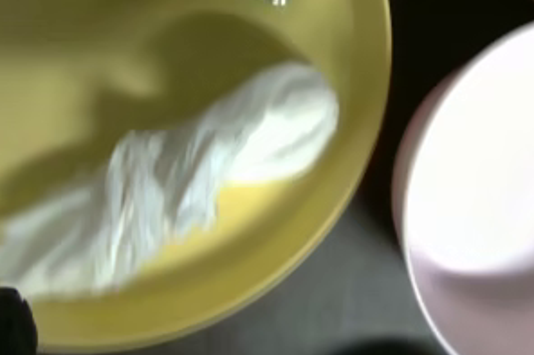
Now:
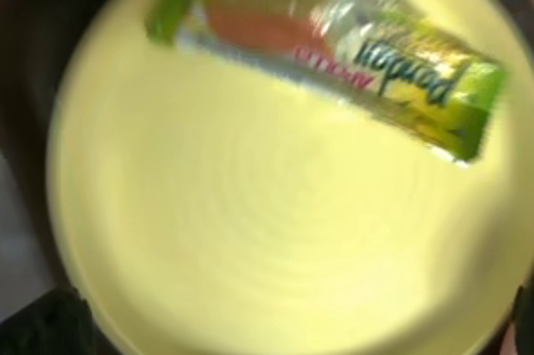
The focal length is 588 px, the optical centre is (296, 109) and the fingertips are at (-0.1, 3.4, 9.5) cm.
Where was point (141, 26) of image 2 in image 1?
out of view
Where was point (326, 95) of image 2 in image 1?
out of view
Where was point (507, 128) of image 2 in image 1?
out of view
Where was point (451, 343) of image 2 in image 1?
[332, 188]
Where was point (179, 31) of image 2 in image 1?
out of view
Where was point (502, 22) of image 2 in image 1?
out of view
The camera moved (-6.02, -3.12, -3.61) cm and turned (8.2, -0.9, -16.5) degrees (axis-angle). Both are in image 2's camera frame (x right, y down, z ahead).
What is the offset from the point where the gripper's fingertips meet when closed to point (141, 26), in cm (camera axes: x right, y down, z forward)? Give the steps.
In image 1: out of view, so can't triangulate
Estimated depth ≈ 21.2 cm
Right of the camera = (x - centre x) * depth / focal length = (141 - 296) * 21.2 / 588 = -5.6 cm
Down from the camera = (y - centre y) * depth / focal length = (26 - 109) * 21.2 / 588 = -3.0 cm
From the fingertips = (right, down, depth) - fingertips = (-5.6, -3.0, 21.2) - (-0.1, 3.4, 9.5) = (-5.5, -6.4, 11.7) cm
Between the fingers? no
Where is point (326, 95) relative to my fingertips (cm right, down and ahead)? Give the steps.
In image 1: out of view, so can't triangulate
Estimated depth ≈ 23.0 cm
Right of the camera = (x - centre x) * depth / focal length = (326 - 296) * 23.0 / 588 = 1.2 cm
Down from the camera = (y - centre y) * depth / focal length = (95 - 109) * 23.0 / 588 = -0.5 cm
From the fingertips = (right, down, depth) - fingertips = (1.2, -0.5, 23.0) - (-0.1, 3.4, 9.5) = (1.3, -3.9, 13.5) cm
Between the fingers? no
